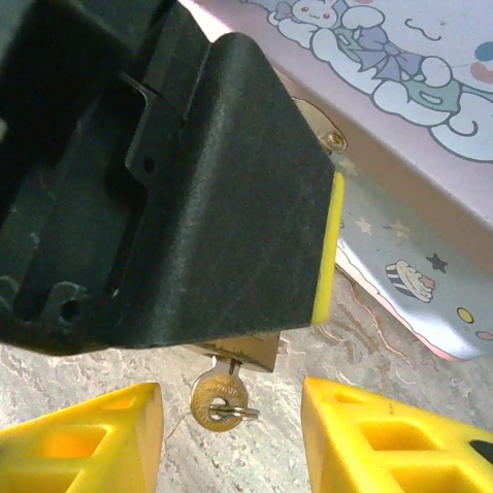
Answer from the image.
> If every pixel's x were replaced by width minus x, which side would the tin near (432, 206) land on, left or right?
left
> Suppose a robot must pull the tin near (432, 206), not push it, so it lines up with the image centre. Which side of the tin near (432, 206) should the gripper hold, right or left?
left
